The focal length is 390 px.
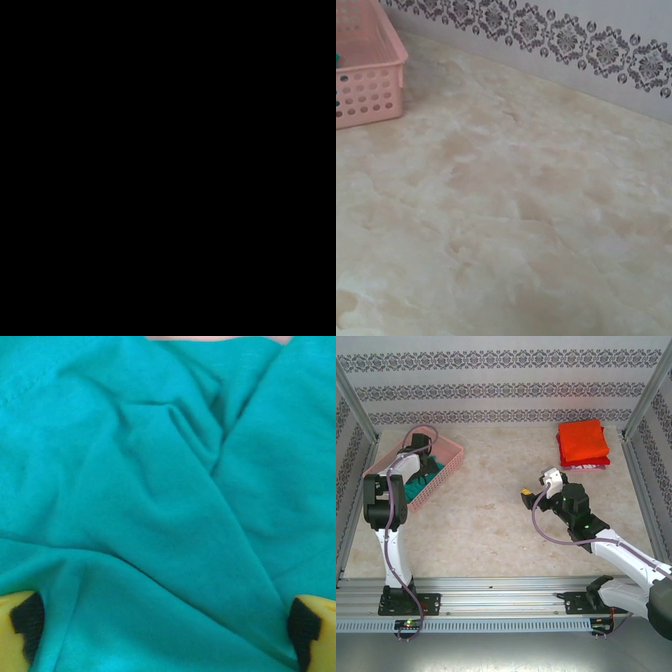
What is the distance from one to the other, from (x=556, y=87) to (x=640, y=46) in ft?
0.431

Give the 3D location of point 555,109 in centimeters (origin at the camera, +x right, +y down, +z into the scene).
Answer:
(7.0, -8.1, 53.2)

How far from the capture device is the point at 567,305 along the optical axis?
0.323 meters

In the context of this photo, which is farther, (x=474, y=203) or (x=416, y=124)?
(x=416, y=124)

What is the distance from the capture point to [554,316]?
31.4 centimetres

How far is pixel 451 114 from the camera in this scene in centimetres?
50.5

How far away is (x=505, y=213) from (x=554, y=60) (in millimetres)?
277

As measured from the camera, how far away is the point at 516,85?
0.570m

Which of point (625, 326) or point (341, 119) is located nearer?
point (625, 326)

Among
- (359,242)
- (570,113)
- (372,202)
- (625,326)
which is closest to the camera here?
(625,326)

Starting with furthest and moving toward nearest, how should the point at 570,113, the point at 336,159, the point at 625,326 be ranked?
the point at 570,113 → the point at 336,159 → the point at 625,326

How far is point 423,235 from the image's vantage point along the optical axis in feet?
1.184

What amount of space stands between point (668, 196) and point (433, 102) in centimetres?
31.7

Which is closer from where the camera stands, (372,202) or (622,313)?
(622,313)

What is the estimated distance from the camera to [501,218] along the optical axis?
1.262 ft

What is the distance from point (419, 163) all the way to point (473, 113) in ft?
0.385

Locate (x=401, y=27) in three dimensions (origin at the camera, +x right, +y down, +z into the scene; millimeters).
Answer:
(-182, -250, 674)

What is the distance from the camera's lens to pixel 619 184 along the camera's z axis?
1.421 feet

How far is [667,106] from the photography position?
0.517 metres

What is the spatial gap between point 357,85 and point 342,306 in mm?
242

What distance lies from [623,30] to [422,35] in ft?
1.128

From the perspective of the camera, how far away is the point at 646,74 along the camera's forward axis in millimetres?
508

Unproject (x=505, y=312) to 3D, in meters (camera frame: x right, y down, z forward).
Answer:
(0.002, 0.117, 0.314)
